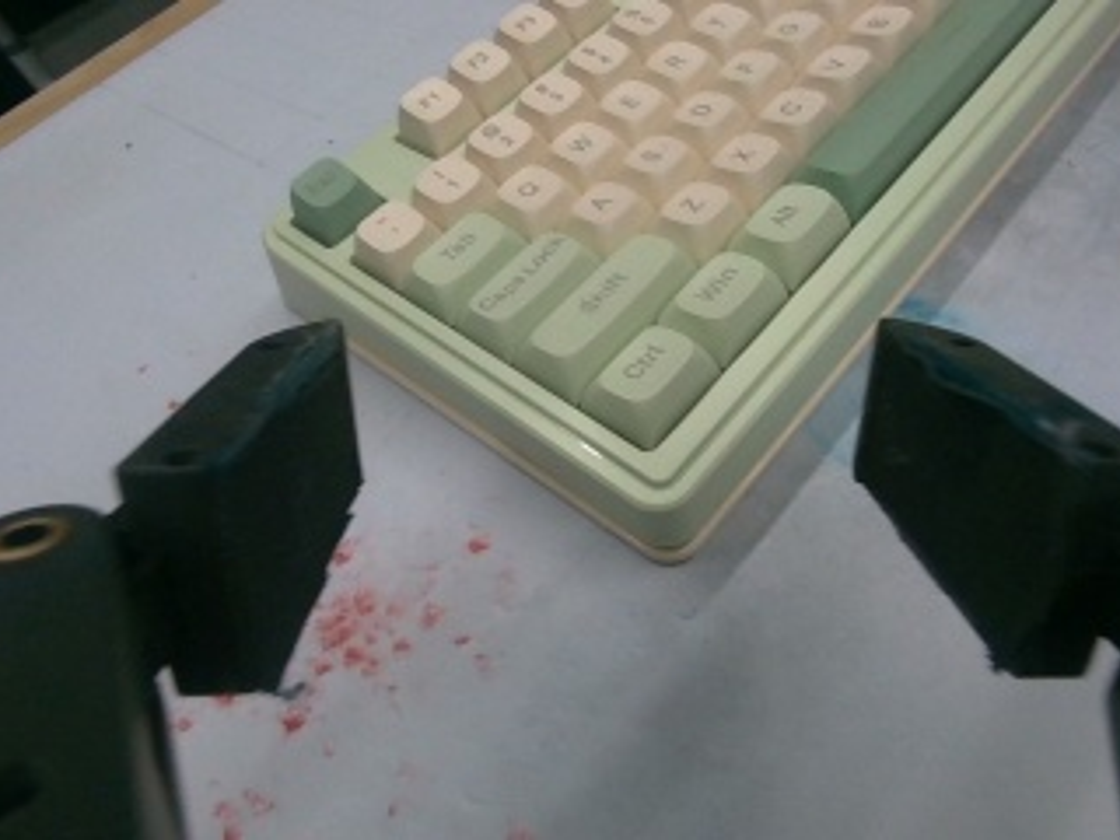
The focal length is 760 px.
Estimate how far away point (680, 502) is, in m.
0.138
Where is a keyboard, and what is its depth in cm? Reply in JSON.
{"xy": [645, 208], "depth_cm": 17.2}
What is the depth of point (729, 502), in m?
0.151
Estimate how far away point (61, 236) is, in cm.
28.7
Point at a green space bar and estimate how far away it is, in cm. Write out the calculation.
Location: (897, 117)
Opposite edges: (894, 66), (949, 115)
Size in pixels = sqrt((949 - 894)**2 + (115 - 66)**2) = 74 px
Actual size ~ 1.8 cm
Distance from the camera = focal length * actual size / size in pixels = 760 * 1.8 / 74 = 18.5 cm
